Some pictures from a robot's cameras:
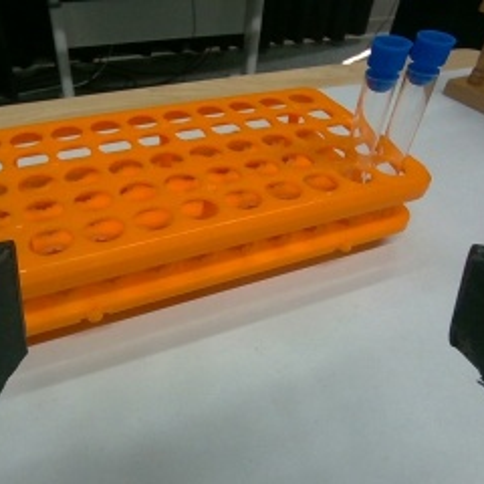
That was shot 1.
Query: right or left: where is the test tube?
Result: right
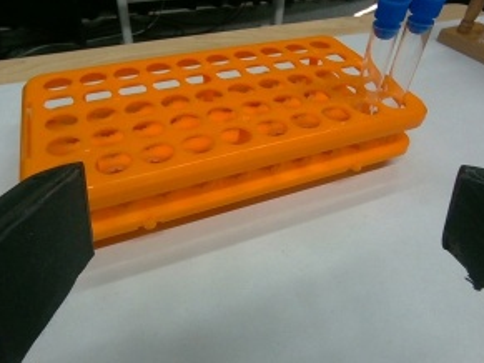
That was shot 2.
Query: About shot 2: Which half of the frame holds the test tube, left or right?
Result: right
